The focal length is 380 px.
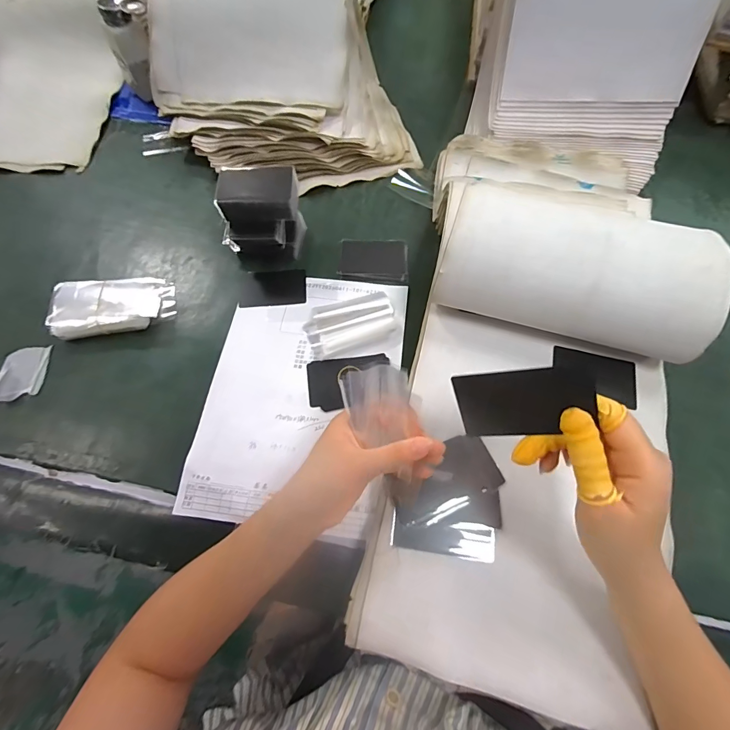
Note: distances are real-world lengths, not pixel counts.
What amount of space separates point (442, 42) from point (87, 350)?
0.80 m

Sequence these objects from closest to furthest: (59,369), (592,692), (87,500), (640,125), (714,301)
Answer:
(592,692)
(714,301)
(87,500)
(59,369)
(640,125)

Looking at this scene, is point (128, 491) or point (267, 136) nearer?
point (128, 491)

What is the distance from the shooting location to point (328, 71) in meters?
0.56

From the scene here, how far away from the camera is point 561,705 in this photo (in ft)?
0.96

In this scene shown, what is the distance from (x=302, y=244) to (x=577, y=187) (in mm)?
390

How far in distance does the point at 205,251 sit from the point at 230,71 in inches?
11.80

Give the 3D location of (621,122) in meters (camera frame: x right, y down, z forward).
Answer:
(0.369, -0.350, 0.533)

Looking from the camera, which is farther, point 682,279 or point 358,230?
point 358,230

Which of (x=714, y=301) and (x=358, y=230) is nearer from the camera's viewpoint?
(x=714, y=301)

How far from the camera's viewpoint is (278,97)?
579mm

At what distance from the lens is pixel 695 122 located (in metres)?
0.60

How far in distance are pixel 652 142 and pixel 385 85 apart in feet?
1.42

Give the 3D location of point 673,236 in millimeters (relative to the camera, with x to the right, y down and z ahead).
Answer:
(298, -125, 361)

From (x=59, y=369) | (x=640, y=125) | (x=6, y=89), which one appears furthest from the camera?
(x=6, y=89)

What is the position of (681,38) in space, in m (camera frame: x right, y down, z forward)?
(0.412, -0.426, 0.478)

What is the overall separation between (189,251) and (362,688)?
1.689 feet

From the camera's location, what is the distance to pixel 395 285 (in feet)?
1.60

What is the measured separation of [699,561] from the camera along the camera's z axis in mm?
364

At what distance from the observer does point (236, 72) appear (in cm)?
57.1

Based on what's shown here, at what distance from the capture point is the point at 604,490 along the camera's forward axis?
22.6 centimetres

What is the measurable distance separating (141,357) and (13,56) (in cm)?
67.1

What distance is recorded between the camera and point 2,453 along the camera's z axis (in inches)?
15.98
